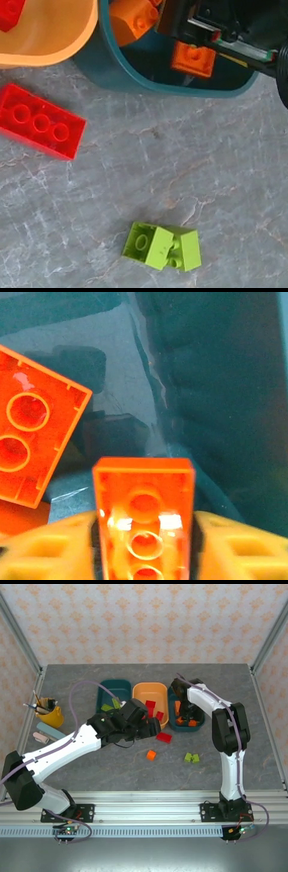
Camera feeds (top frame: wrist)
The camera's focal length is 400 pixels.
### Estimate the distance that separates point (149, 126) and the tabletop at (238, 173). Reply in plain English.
Measured in 3D, the distance from point (149, 126) to the tabletop at (238, 173) is 4.9 inches.

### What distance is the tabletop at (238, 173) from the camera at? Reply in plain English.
The tabletop at (238, 173) appears at a camera distance of 17.0 inches.

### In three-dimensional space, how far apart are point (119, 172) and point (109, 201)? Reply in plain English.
The Euclidean distance from point (119, 172) to point (109, 201) measures 1.0 inches.

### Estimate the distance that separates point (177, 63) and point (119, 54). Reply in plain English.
A straight line from point (177, 63) to point (119, 54) would be 3.5 inches long.

